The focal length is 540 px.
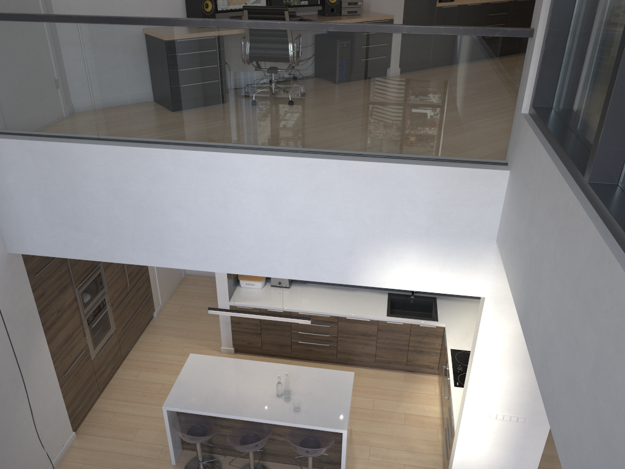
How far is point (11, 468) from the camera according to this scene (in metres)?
5.01

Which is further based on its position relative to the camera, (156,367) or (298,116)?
(156,367)

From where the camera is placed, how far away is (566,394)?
7.47 ft

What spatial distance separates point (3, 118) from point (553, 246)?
4.04 meters

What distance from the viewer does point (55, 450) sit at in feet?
18.7

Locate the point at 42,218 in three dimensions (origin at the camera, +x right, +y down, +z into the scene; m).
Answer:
(-2.24, -0.13, 4.50)

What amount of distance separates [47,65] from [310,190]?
2.13m

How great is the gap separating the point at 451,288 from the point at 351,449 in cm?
270

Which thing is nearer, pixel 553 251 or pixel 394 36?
pixel 553 251

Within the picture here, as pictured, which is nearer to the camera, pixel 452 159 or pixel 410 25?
pixel 410 25

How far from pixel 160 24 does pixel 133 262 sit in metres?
1.95

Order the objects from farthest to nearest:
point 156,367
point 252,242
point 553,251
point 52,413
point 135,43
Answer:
point 156,367 → point 52,413 → point 252,242 → point 135,43 → point 553,251

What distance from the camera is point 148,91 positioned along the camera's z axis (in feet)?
12.9

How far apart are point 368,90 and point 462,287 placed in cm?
168

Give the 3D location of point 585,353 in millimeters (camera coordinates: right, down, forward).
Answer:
(1061, 462, 2107)

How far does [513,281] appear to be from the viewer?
132 inches

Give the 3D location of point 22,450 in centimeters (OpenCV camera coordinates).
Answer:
(-276, 205, 515)

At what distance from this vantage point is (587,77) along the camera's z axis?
2.82 meters

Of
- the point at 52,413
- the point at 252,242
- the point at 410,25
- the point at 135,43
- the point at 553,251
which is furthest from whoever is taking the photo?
the point at 52,413

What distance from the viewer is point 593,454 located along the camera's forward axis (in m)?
1.95

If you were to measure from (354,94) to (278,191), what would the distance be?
90 centimetres

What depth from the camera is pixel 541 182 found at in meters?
2.90

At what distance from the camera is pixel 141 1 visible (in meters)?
5.50
